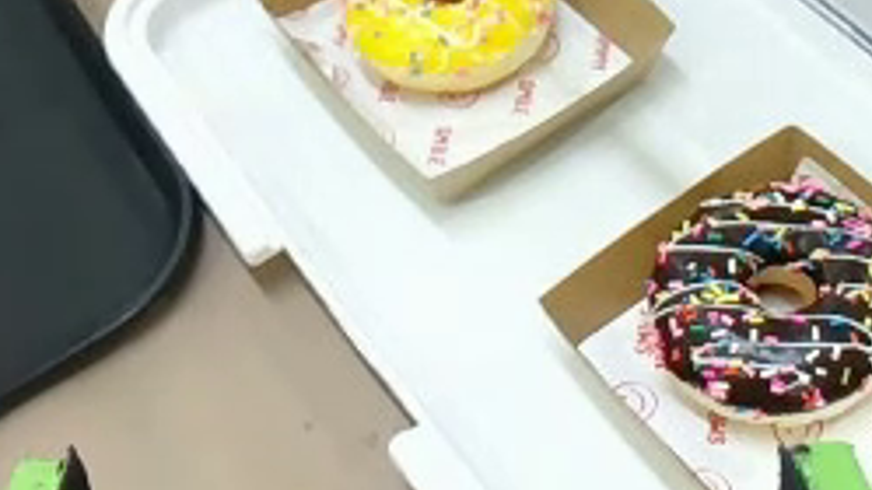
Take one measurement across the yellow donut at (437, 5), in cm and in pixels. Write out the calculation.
Real size: about 9.2 cm
Edge pixels: (344, 5), (551, 5)
Size in pixels = 551 - 344 = 207 px
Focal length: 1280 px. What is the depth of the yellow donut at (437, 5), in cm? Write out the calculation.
Depth = focal length * real size / size in pixels = 1280 * 9.2 / 207 = 56.9 cm
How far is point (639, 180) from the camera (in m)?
0.522
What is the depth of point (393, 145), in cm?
54.3
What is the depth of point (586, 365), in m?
0.474
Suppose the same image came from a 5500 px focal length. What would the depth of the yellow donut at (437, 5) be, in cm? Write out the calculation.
Depth = focal length * real size / size in pixels = 5500 * 9.2 / 207 = 244.4 cm
